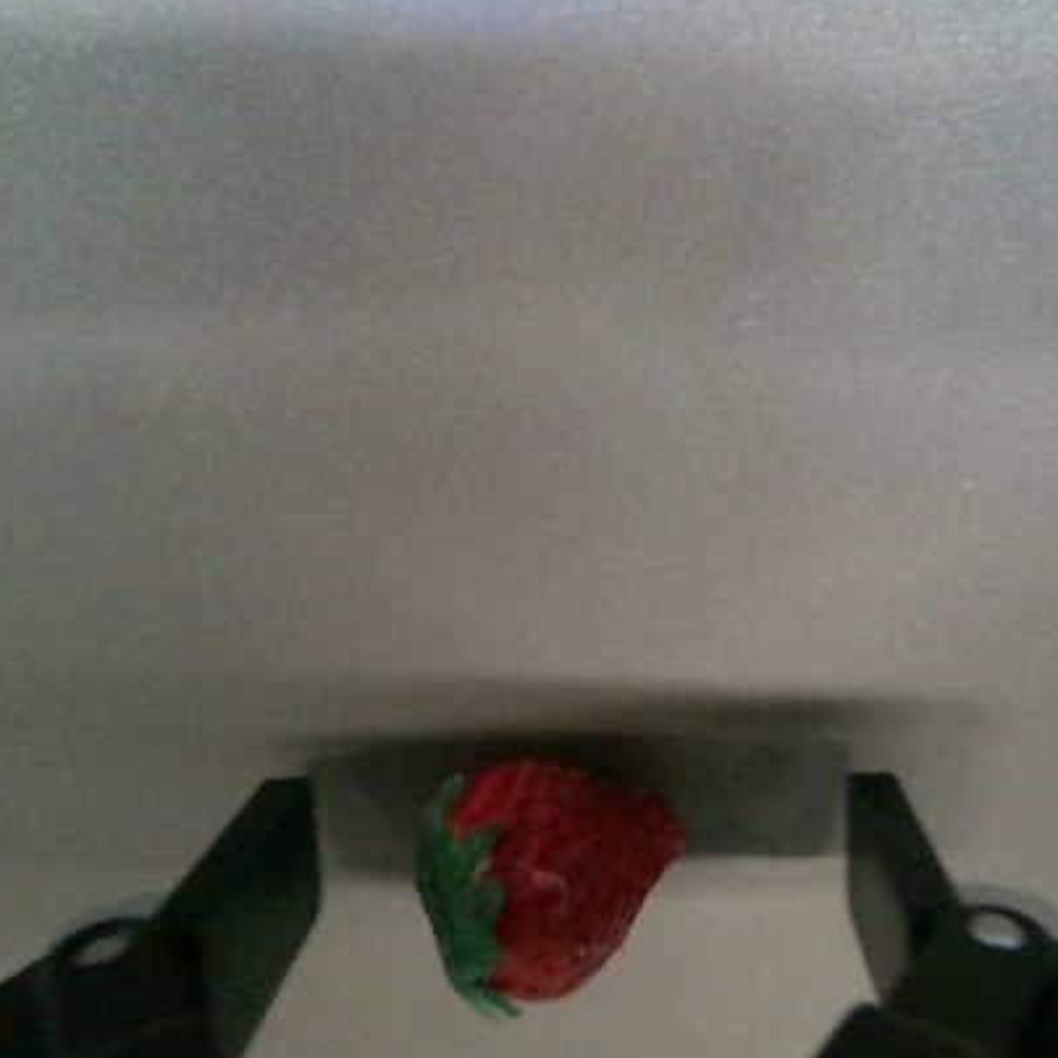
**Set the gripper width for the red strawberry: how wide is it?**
32 millimetres

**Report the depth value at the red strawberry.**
131 millimetres

